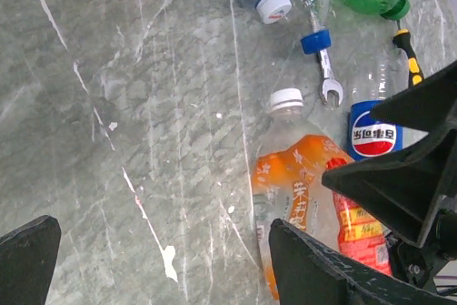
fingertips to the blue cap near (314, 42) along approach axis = 30.5 cm
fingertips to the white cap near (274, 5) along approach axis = 29.6 cm
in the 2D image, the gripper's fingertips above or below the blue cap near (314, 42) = Below
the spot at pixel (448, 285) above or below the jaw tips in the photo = Below
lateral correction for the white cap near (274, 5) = Right
